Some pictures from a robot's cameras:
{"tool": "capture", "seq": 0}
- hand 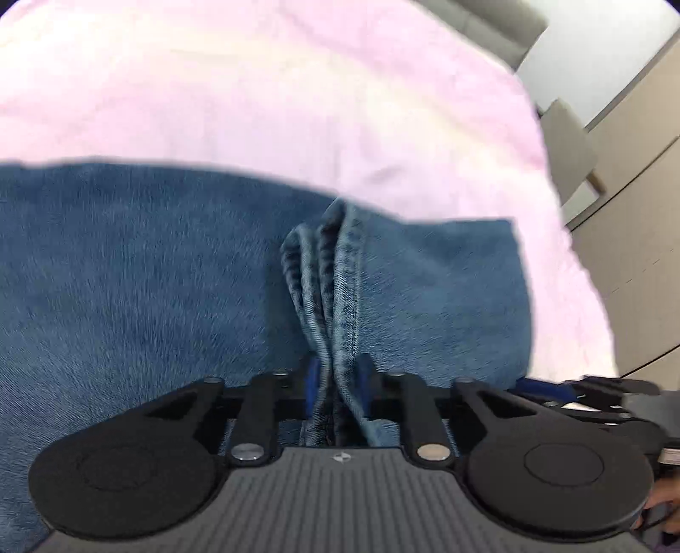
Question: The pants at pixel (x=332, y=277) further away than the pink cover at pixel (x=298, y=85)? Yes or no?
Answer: No.

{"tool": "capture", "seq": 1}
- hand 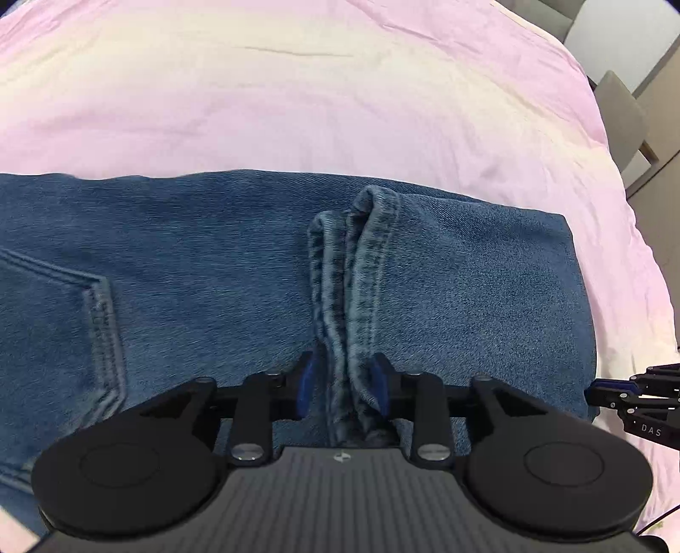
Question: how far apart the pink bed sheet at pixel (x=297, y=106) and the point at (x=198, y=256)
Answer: 16.8 cm

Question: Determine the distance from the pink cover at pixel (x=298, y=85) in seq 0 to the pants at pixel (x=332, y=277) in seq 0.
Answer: Just about 27.1 cm.

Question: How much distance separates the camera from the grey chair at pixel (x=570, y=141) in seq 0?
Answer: Somewhere near 86.0 cm.

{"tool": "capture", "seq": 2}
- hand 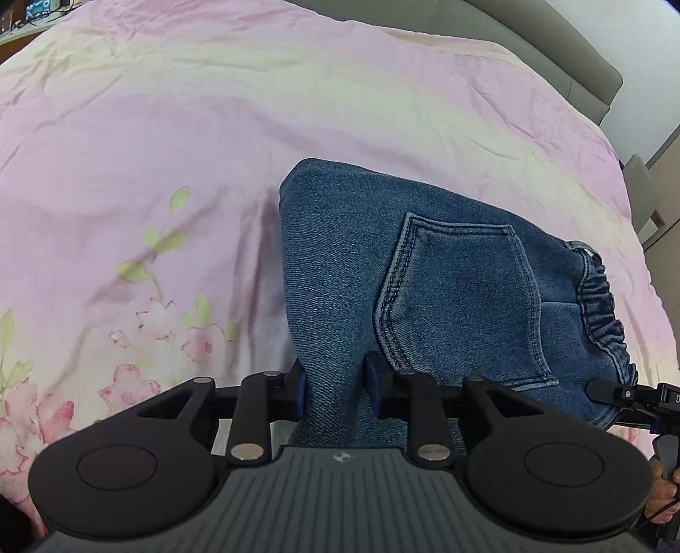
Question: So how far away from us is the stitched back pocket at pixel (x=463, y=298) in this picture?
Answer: Somewhere near 19.1 cm.

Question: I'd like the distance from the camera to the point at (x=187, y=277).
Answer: 16.9 cm or so.

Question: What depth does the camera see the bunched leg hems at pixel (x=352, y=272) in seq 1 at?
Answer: Looks like 15.4 cm.

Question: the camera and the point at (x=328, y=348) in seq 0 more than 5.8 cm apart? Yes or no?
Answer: Yes.

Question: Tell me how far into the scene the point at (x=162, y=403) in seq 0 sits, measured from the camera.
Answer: Close to 7.5 cm.

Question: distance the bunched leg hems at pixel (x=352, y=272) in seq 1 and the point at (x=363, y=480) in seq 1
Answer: ~11.0 cm

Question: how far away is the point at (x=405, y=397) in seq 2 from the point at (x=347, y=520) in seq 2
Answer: roughly 5.8 cm

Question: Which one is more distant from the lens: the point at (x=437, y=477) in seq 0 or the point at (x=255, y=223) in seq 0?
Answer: The point at (x=255, y=223) in seq 0 is more distant.

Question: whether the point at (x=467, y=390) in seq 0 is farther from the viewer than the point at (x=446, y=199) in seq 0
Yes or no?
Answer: No.

